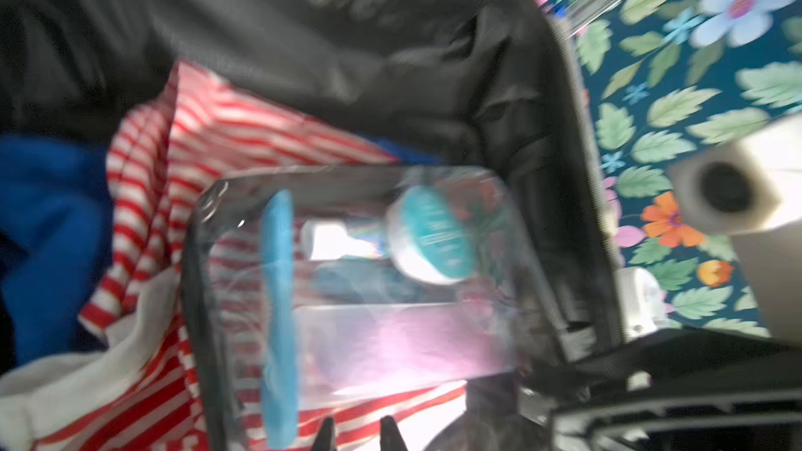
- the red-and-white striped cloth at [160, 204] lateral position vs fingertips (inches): left 4.4
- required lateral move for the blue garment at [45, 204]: left
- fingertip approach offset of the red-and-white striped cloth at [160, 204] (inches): 4.1
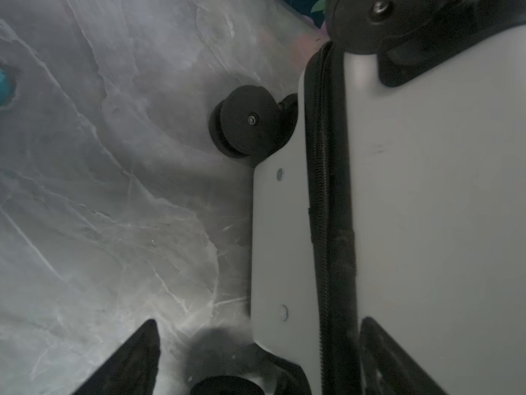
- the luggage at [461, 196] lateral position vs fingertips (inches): right 3.5
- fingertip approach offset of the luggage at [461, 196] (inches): 1.4
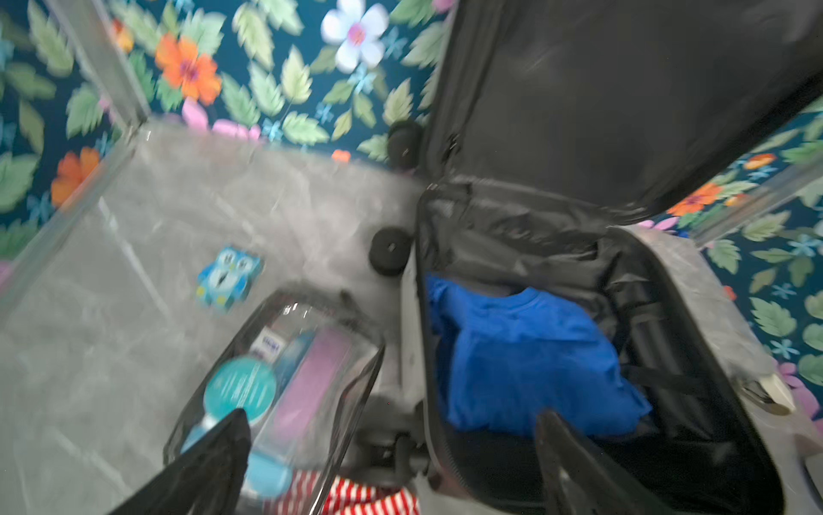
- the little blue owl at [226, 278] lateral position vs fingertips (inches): left 8.0
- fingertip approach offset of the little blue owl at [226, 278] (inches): 9.5
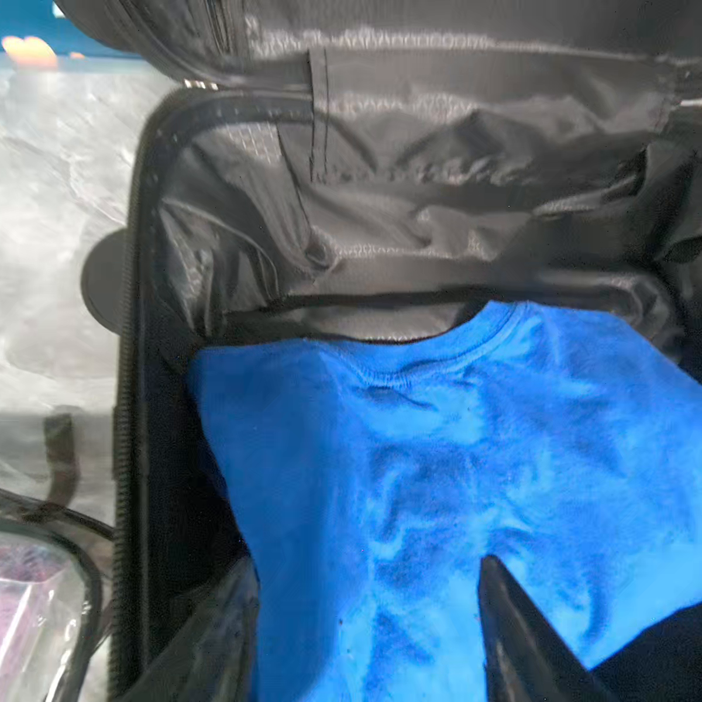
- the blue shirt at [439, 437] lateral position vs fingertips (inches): right 1.4
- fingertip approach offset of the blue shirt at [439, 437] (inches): 4.3
